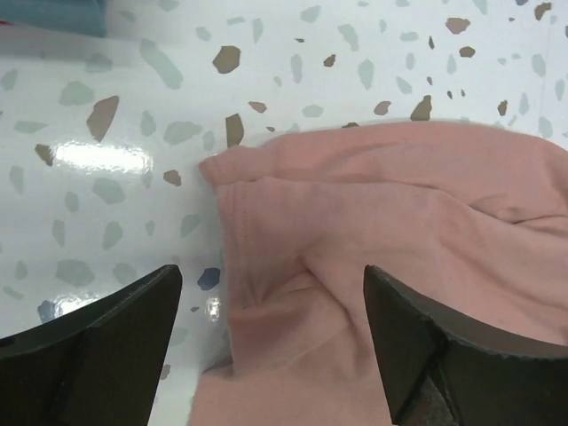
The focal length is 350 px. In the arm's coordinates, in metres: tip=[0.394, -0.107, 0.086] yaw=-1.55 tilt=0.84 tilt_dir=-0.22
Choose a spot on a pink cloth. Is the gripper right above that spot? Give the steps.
Pink cloth: pixel (453, 206)
Spot straight below the gripper: (252, 256)
Offset right in the image ≈ 0.135 m
Offset up in the image ≈ 0.028 m
Image right, in the arm's axes = (cos(yaw), sin(yaw)) = (cos(-1.55), sin(-1.55)) = (0.021, -1.000)
Image up, in the arm's axes = (-sin(yaw), cos(yaw)) = (1.000, 0.021)
Move = offset right × image right + offset up × image up = 0.135 × (0.021, -1.000) + 0.028 × (1.000, 0.021) = (0.031, -0.134) m
Goal = tip + move = (0.394, -0.107) + (0.031, -0.134) = (0.425, -0.241) m
Length of the move = √(0.031² + (-0.134)²) = 0.138 m
Lined up (within 0.02 m)? 0.138 ≥ 0.02, so no
